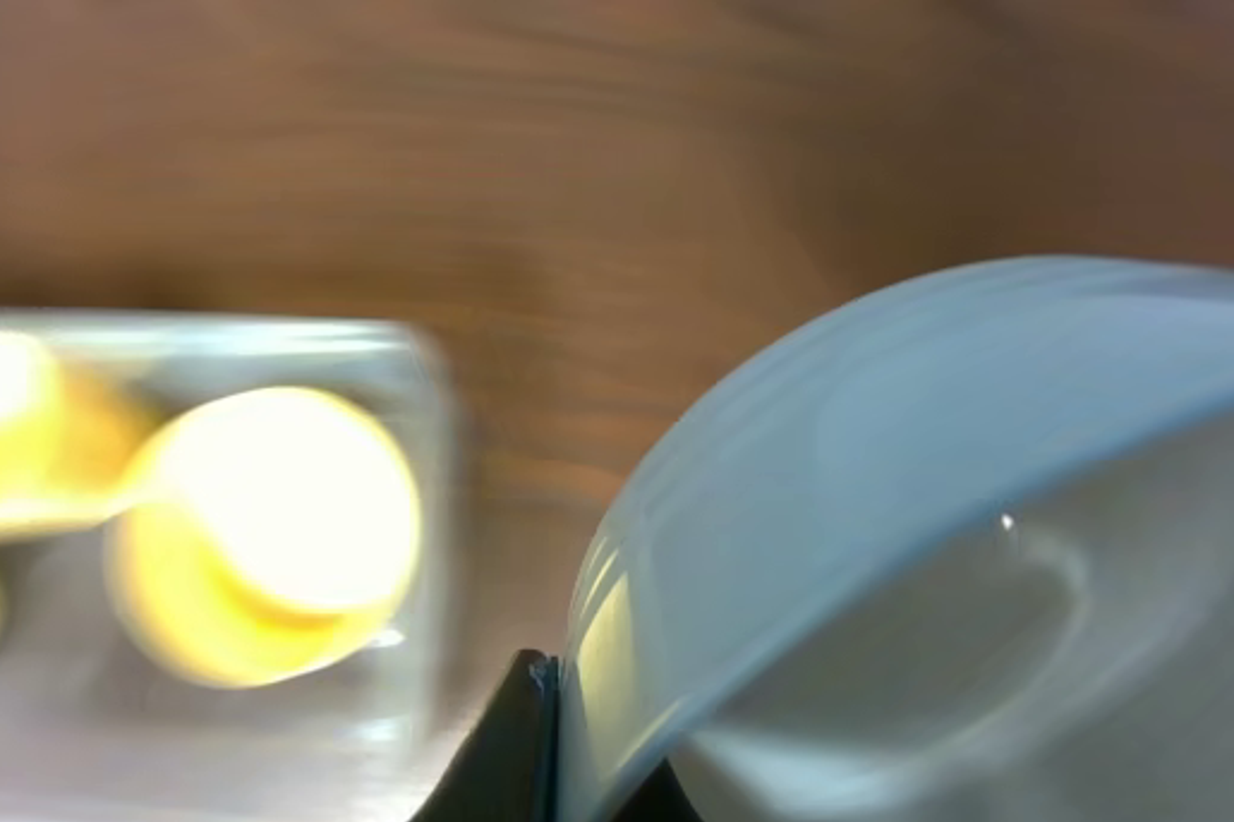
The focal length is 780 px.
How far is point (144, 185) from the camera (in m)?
0.411
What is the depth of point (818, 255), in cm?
35.8
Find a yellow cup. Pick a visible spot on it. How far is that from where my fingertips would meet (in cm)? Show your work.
Where the fingertips would meet: at (554, 713), depth ≈ 9.5 cm
Yellow cup: at (267, 530), depth ≈ 33.1 cm
Forward = object depth − fingertip depth = 33.1 − 9.5 = 23.6 cm
Right of the fingertips ≈ -12.3 cm
Down from the fingertips ≈ 0.9 cm
Straight-line distance = √(forward² + right² + down²) = √(23.6² + (-12.3)² + 0.9²) = 26.6 cm
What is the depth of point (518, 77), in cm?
39.0
